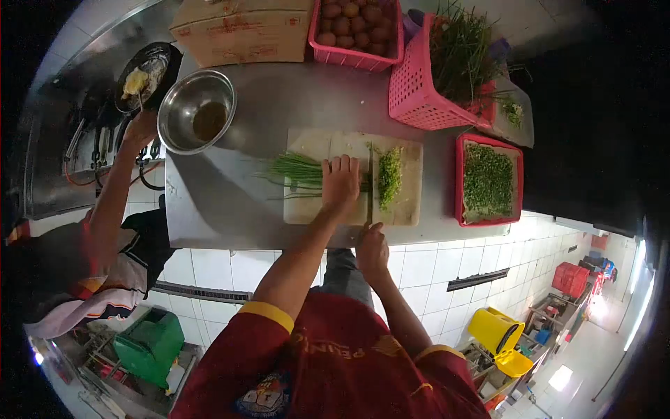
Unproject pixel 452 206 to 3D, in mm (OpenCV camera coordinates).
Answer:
(361, -23, 584)

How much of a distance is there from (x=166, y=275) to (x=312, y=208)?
143.5 cm

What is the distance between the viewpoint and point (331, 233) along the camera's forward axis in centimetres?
44.0

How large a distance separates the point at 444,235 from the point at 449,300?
1.518 m

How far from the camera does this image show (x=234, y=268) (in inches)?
50.58

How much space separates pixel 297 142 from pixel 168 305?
5.373 ft

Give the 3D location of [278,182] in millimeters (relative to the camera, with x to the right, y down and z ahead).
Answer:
(-131, -72, 488)

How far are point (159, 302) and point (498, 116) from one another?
2.243 metres

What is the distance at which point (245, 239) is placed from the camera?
0.474 meters

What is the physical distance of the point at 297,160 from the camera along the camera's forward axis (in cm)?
48.2

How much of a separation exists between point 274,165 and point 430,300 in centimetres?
174.1

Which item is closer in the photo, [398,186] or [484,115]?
[484,115]

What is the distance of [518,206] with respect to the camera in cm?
61.4

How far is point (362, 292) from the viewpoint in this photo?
1.986 ft

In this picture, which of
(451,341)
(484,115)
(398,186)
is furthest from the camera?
(451,341)

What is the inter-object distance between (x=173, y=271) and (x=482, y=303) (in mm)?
2949

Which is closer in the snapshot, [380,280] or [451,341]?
[380,280]

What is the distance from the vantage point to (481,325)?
5.677ft

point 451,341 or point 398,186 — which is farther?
point 451,341

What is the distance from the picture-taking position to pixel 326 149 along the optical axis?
487 mm

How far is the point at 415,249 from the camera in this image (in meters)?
1.485

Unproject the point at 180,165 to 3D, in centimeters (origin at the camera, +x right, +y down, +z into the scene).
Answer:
(-38.9, -12.2, 43.0)

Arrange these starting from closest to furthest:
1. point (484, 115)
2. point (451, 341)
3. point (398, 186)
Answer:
point (484, 115)
point (398, 186)
point (451, 341)
